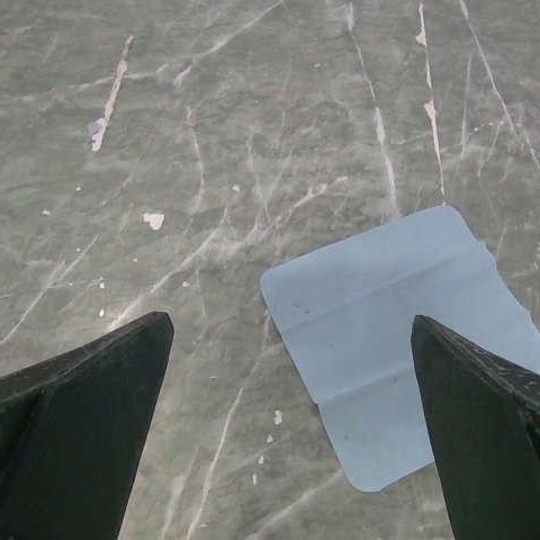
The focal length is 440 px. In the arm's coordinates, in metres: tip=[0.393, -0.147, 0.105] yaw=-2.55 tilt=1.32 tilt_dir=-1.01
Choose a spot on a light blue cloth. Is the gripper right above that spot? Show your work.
Light blue cloth: at (344, 303)
Where the gripper would land: (291, 384)
Offset right in the image ~ 0.029 m
Offset up in the image ~ 0.047 m
Image right, in the arm's axes = (cos(yaw), sin(yaw)) = (cos(-2.55), sin(-2.55)) = (-0.830, -0.558)
Image up, in the arm's axes = (-sin(yaw), cos(yaw)) = (0.558, -0.830)
Move = offset right * image right + offset up * image up = 0.029 * (-0.830, -0.558) + 0.047 * (0.558, -0.830) = (0.002, -0.055) m
New position = tip + move = (0.393, -0.147) + (0.002, -0.055) = (0.395, -0.202) m
Distance to move = sqrt(0.002**2 + (-0.055)**2) = 0.055 m
Lined up (within 0.02 m)? 0.055 >= 0.02, so no
